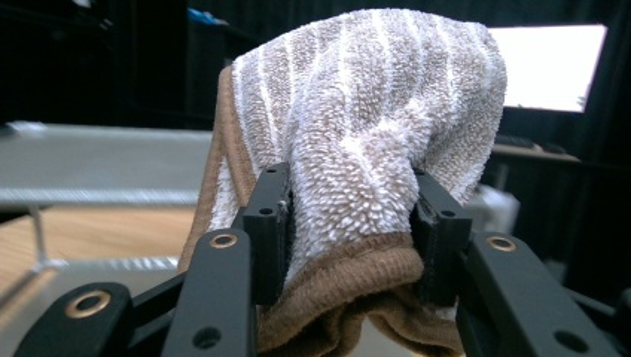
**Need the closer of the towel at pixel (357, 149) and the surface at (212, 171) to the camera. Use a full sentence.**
Measured from the camera, the closer of the towel at pixel (357, 149) and the surface at (212, 171) is the towel at pixel (357, 149).

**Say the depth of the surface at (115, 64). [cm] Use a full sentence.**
From the viewpoint of this photo, the surface at (115, 64) is 136.4 cm away.

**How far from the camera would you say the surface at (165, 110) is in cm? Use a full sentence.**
The photo places the surface at (165, 110) at a depth of 144.3 cm.

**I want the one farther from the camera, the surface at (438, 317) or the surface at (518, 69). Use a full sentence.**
Checking the surface at (438, 317) against the surface at (518, 69), the farther from the camera turns out to be the surface at (518, 69).

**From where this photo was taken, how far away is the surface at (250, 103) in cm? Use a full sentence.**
From the lens, the surface at (250, 103) is about 11.6 cm away.

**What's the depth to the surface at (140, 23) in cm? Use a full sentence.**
The distance from the camera to the surface at (140, 23) is 138.4 cm.

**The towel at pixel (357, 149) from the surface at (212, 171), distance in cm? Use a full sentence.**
The distance from the towel at pixel (357, 149) to the surface at (212, 171) is 5.7 cm.

